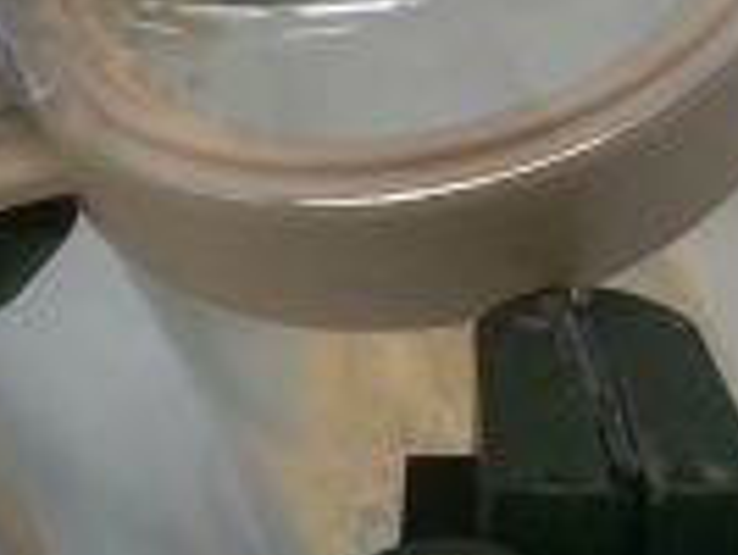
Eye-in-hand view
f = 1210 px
In the real scene, the beige collar at pixel (418, 241) and point (707, 485) are separated by 3 cm, point to point.
The range from the camera to the beige collar at pixel (418, 241) is 10 cm.
The photo places point (707, 485) at a depth of 7 cm.
The camera depth at point (479, 330) is 10 cm.
The nearer to the camera, of point (13, 391) and point (552, 474), is point (552, 474).
Measured from the camera, point (491, 496) is 8 cm away.
A straight line from point (13, 391) to point (552, 474) would be 16 cm long.
